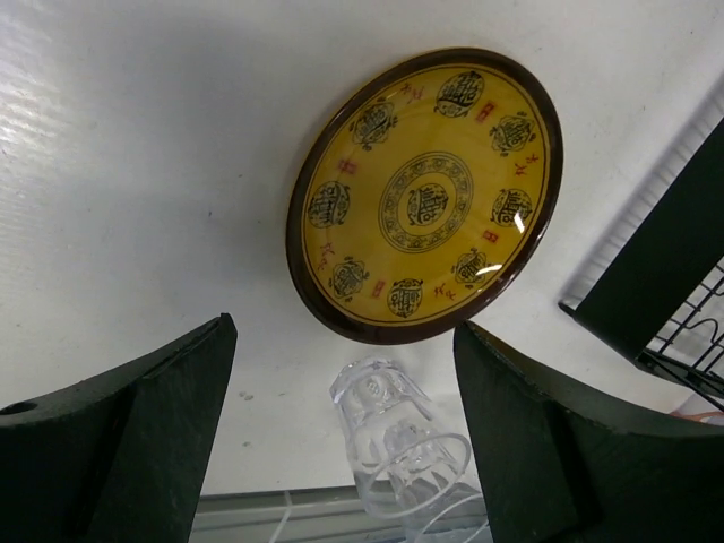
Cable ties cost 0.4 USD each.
- Depth of the tumbler at x=396, y=436 from the viewer?
- It's about 22.6 cm away.
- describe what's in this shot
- A yellow plate with a dark brown rim and printed designs sits on a white surface, with clear drinkware near the gripper's black fingers and a black wire-mesh item at the right.
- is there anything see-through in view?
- Yes, there is.
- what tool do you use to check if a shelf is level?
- A spirit level
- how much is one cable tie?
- 0.4 USD
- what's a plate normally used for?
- It's used for serving or holding food.
